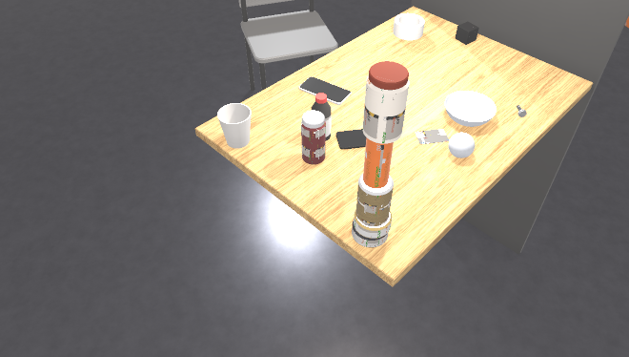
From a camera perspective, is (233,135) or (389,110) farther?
(233,135)

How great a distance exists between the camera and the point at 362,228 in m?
1.143

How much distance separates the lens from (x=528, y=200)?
6.833 ft

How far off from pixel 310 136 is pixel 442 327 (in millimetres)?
1144

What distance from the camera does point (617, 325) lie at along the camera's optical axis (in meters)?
2.046

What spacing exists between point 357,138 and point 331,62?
0.398m

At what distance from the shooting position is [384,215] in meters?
1.115

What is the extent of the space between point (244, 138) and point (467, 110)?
0.665m

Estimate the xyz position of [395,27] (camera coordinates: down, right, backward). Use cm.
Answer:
(-53.5, 28.8, -180.7)

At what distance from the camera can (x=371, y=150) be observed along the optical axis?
3.258 ft

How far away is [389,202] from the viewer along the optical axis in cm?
109.8

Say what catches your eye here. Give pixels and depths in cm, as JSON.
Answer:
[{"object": "can", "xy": [376, 163], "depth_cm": 101.0}, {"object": "jar", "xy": [385, 101], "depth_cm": 88.5}, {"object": "ball", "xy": [461, 145], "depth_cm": 134.0}]

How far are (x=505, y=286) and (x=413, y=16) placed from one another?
118.1 cm

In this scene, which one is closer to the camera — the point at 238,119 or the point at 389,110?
the point at 389,110

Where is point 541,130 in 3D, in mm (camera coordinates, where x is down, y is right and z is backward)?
(-139, 655, -1467)

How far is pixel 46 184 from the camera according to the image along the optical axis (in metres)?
2.604

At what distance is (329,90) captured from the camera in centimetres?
159.1

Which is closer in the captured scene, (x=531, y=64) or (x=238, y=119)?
(x=238, y=119)
